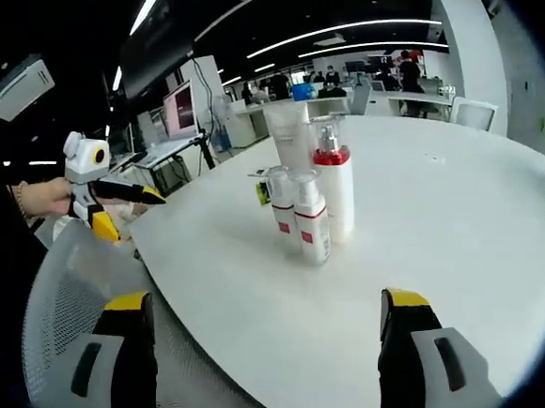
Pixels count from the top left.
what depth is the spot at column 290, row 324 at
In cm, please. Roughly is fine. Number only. 18
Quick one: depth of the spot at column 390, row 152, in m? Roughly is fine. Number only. 0.48
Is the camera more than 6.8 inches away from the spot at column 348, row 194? Yes.
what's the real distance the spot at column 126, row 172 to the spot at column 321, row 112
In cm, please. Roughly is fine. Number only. 255
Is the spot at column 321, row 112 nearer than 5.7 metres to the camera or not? Yes.
